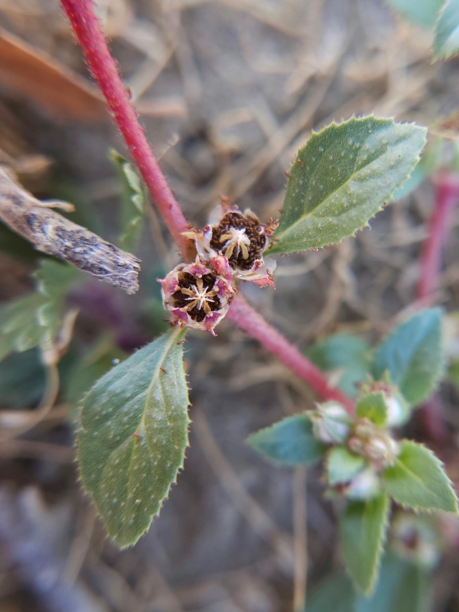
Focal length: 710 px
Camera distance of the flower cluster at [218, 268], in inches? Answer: around 1.6 inches
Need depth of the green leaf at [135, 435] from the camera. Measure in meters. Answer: around 0.041 meters
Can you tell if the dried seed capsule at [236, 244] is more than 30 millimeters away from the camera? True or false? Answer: true
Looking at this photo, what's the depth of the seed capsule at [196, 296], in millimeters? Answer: around 39 millimeters
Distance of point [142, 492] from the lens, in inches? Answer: around 1.6 inches
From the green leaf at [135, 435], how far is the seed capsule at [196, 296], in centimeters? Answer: around 0.9 centimeters
